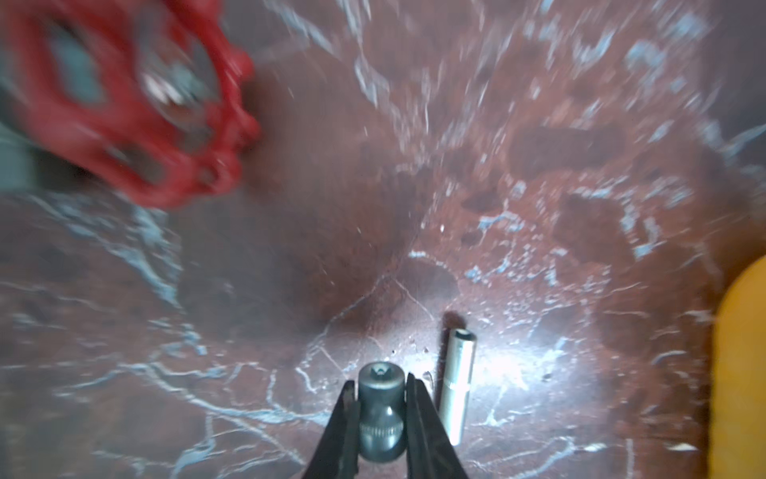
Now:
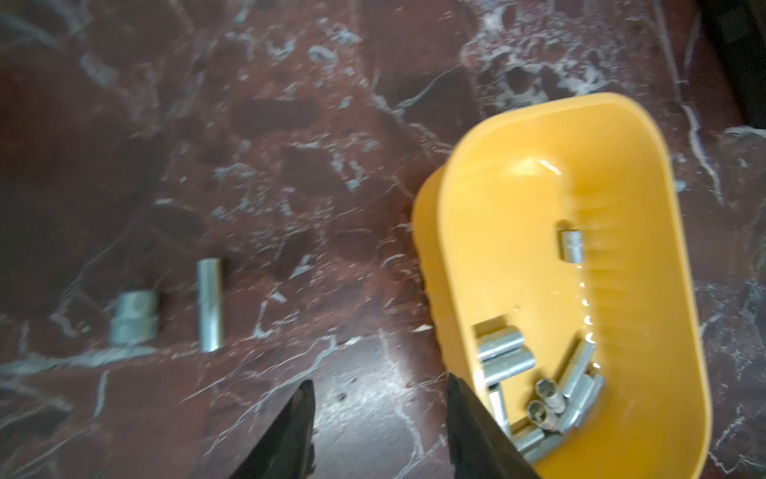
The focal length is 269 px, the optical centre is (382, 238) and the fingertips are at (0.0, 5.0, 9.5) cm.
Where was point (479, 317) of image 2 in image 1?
out of view
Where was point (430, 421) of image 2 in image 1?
out of view
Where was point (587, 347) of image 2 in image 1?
out of view
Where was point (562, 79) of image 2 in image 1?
out of view
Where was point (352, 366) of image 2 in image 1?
[585, 474]
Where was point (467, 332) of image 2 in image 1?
out of view
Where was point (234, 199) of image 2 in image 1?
[494, 258]
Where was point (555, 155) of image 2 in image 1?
out of view
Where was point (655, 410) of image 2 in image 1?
out of view
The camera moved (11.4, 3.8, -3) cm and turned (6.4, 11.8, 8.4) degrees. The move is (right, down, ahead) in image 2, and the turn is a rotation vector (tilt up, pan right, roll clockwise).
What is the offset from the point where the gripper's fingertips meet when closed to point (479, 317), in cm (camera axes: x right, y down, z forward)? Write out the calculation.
Match in image 1: out of view, so can't triangulate
Estimated depth ≈ 20.1 cm
Right of the camera ≈ 7.2 cm
Down from the camera ≈ 5.5 cm
Offset = (right, down, depth) - fingertips = (7.2, 5.5, 20.1) - (0.0, 5.0, 9.5) = (7.2, 0.5, 10.6) cm
Would the fingertips close on that exact spot? no
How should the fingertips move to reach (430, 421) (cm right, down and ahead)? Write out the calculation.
Match in image 1: out of view, so can't triangulate
Estimated depth ≈ 19.4 cm
Right of the camera ≈ 3.5 cm
Down from the camera ≈ 12.4 cm
Offset = (right, down, depth) - fingertips = (3.5, 12.4, 19.4) - (0.0, 5.0, 9.5) = (3.5, 7.4, 9.9) cm
Would the fingertips close on that exact spot? no
